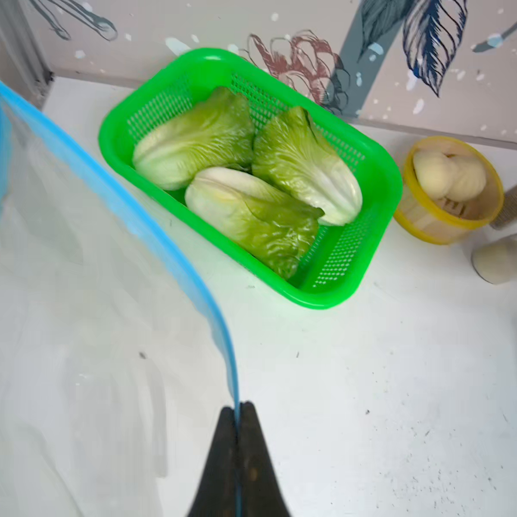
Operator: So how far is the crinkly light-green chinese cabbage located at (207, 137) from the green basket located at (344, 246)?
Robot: 23.8 centimeters.
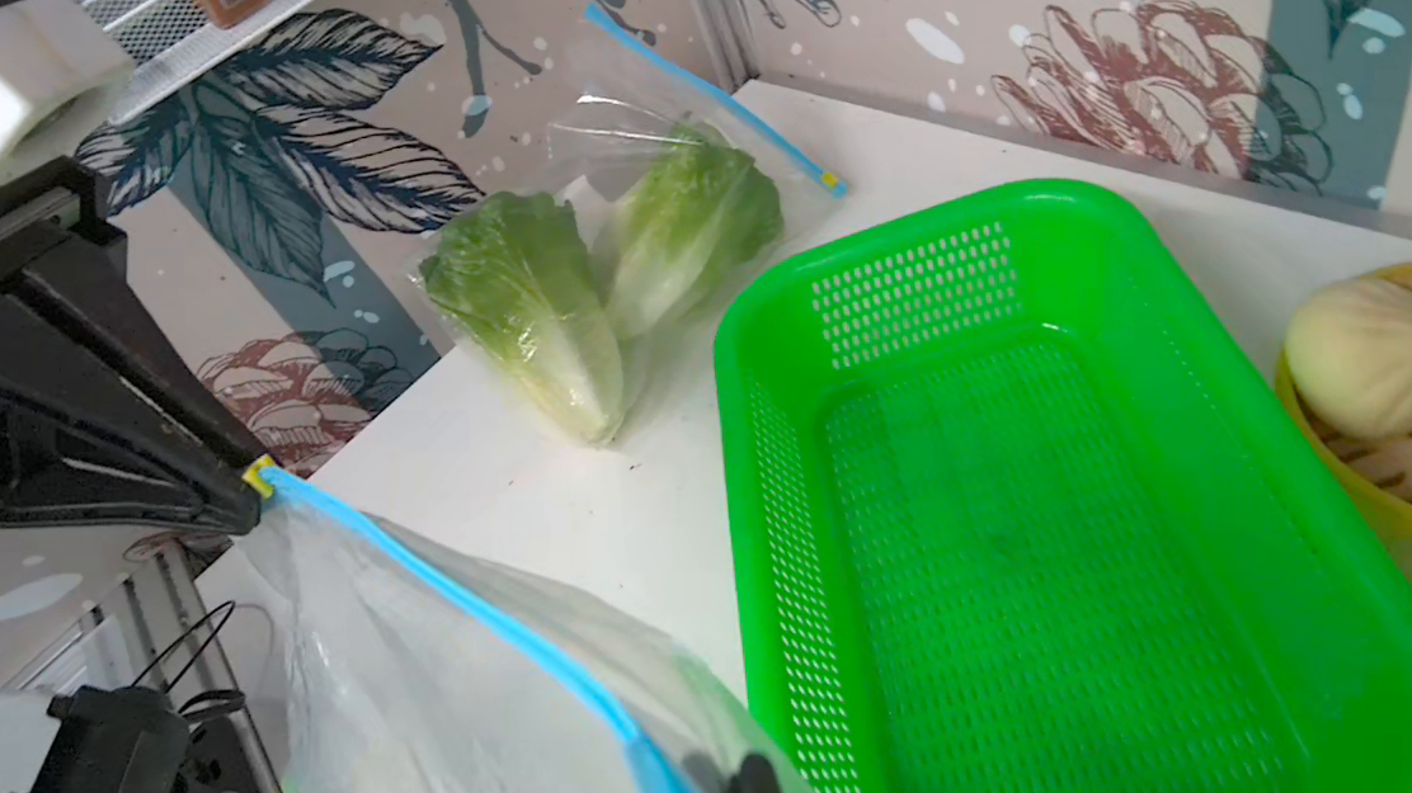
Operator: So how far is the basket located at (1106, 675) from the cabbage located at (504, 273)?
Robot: 44.5 centimeters.
